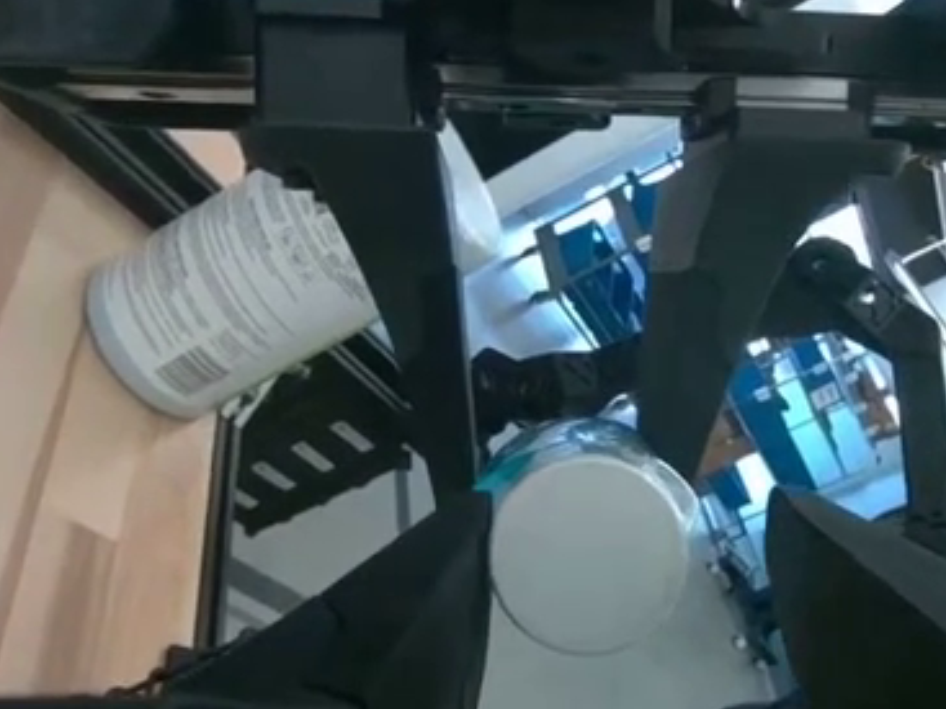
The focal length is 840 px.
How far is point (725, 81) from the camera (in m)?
0.139
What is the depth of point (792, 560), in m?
0.097
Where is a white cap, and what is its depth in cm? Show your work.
Pixel: (591, 553)
Edge pixels: (578, 654), (601, 454)
Size in the image = sqrt((601 - 578)^2 + (654 - 454)^2) = 201 px
True size ≈ 2.3 cm
Depth = focal length * true size / size in the image = 840 * 2.3 / 201 = 9.6 cm
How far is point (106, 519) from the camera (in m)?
0.406
